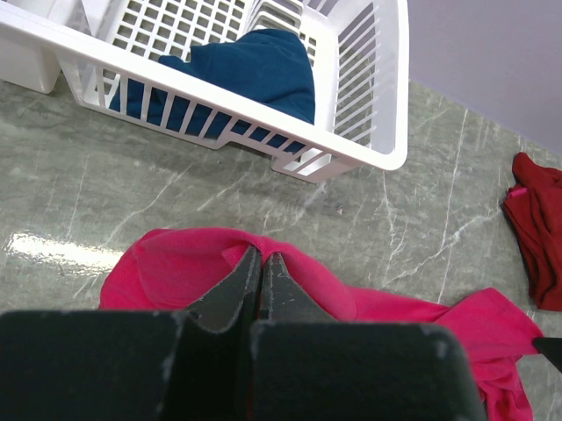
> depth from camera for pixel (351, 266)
about 46.7 cm
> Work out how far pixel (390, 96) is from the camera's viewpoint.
about 38.0 cm
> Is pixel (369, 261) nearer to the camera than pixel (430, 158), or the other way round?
pixel (369, 261)
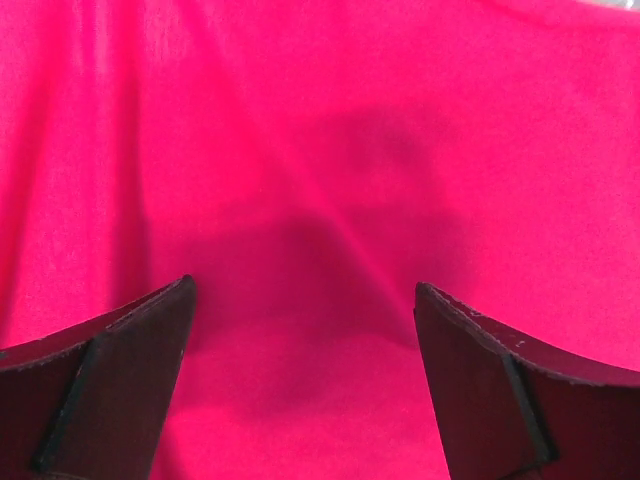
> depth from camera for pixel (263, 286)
about 15.8 cm
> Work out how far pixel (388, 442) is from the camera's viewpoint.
about 17.6 cm
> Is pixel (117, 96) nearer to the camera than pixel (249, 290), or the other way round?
pixel (117, 96)
